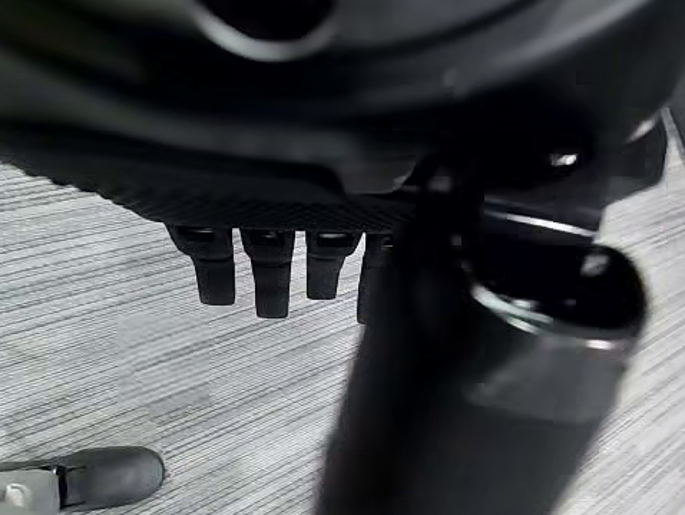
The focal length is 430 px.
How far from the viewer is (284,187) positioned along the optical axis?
0.063 metres

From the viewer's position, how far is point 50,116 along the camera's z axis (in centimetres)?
5.3

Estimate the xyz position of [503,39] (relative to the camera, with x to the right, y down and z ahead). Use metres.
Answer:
(0.016, -0.021, 0.047)

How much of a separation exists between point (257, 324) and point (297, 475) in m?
0.220

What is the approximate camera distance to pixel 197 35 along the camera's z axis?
48mm

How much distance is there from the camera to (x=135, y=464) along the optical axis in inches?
19.21

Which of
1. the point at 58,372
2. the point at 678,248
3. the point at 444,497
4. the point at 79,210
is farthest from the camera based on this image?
the point at 678,248

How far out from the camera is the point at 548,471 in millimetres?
79

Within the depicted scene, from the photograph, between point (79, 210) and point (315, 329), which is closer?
point (79, 210)

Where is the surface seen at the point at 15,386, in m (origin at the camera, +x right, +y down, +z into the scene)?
(-0.375, 0.147, 0.469)

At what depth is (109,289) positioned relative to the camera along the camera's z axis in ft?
1.753

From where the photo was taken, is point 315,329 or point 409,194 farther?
point 315,329

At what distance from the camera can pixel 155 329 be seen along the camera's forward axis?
546mm

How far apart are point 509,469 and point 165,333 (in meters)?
0.545

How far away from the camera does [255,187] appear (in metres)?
0.064

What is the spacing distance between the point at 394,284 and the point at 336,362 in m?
0.598

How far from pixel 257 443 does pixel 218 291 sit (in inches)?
18.71

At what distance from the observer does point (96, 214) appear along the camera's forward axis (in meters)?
0.555

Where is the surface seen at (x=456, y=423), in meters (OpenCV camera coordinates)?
(0.020, 0.029, 0.074)

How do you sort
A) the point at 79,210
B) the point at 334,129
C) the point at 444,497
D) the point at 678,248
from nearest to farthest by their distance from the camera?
1. the point at 334,129
2. the point at 444,497
3. the point at 79,210
4. the point at 678,248

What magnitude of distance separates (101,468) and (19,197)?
0.341 meters

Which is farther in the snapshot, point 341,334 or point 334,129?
point 341,334

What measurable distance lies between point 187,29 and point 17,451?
1.944ft
